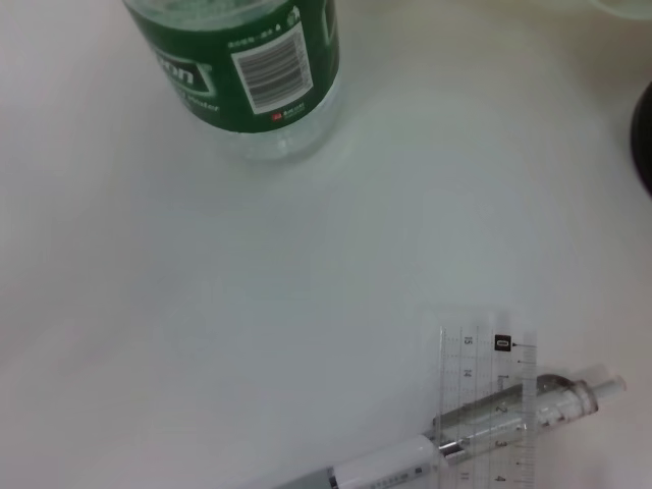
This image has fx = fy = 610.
The distance from the camera to pixel (502, 371) comes out to 0.20 m.
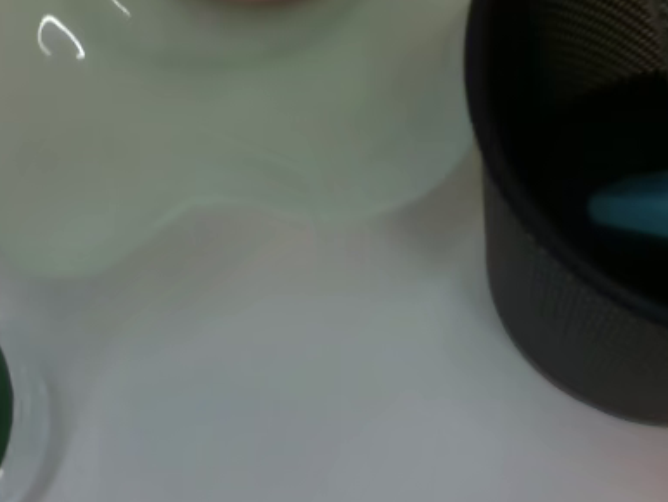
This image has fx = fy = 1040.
The distance from the camera to pixel (305, 463) comes out to 0.24 m.
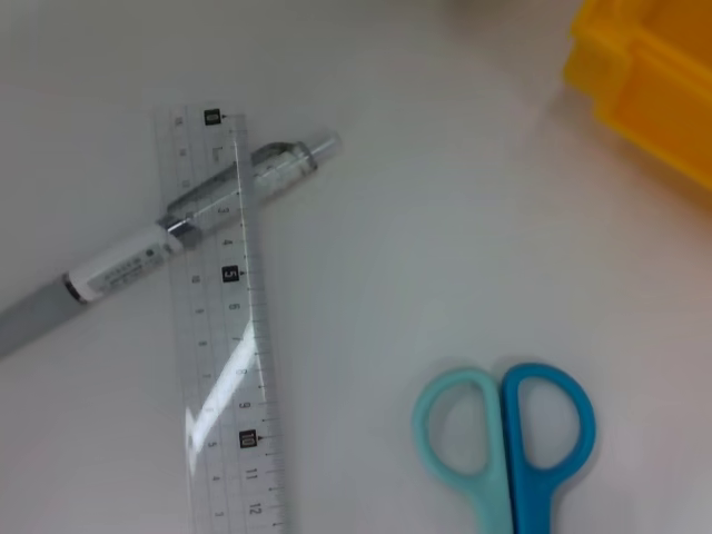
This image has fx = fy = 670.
The distance from the camera to pixel (134, 438) comes out to 0.20 m.
